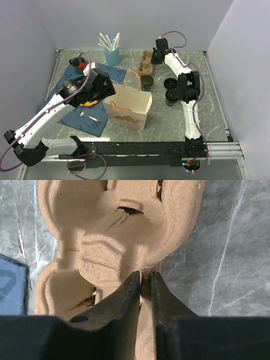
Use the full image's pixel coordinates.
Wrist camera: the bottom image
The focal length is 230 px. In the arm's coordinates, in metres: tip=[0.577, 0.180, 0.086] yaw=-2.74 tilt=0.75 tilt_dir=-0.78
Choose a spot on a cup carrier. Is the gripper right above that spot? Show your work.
Cup carrier: at (120, 180)
Spot straight below the gripper: (171, 256)
Error right in the image ≈ -0.032 m
Error up in the image ≈ 0.065 m
Image right, in the arm's axes = (cos(yaw), sin(yaw)) = (cos(-2.74), sin(-2.74)) = (-0.920, -0.391)
Image up, in the arm's axes = (-sin(yaw), cos(yaw)) = (0.391, -0.920)
Move = error right · image right + error up · image up = -0.032 · (-0.920, -0.391) + 0.065 · (0.391, -0.920) = (0.055, -0.047) m
Target = tip + move = (0.577, 0.180) + (0.055, -0.047) = (0.632, 0.133) m
Distance to move = √(0.055² + (-0.047)²) = 0.072 m
Lined up (within 0.02 m)? 0.072 ≥ 0.02, so no
